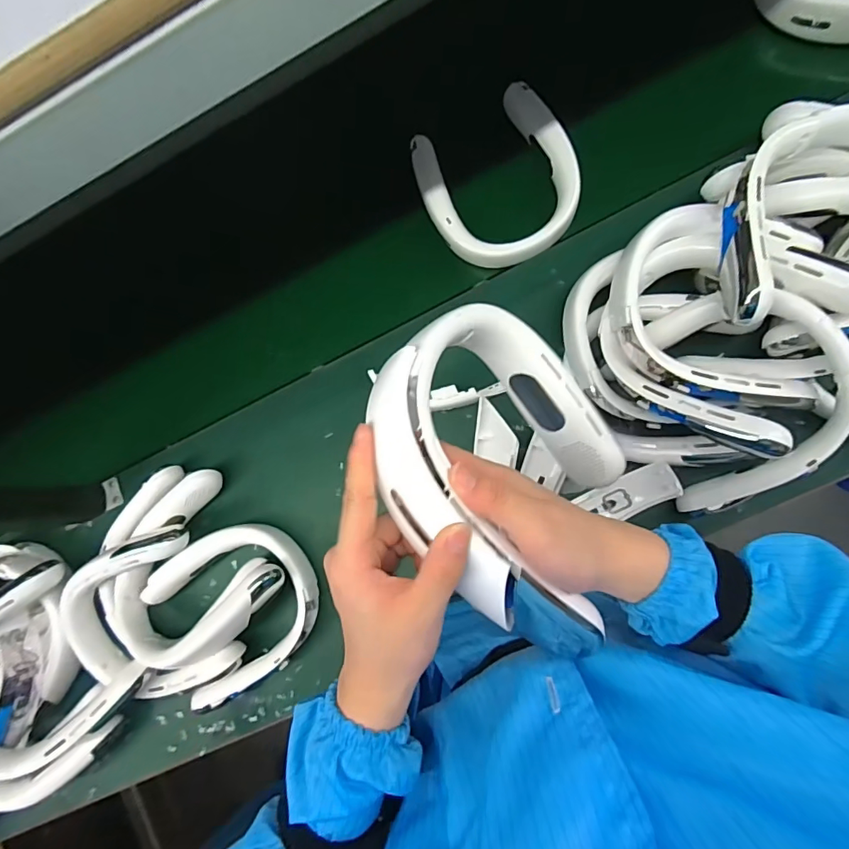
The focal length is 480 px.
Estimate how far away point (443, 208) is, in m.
0.583
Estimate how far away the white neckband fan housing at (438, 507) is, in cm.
32.0
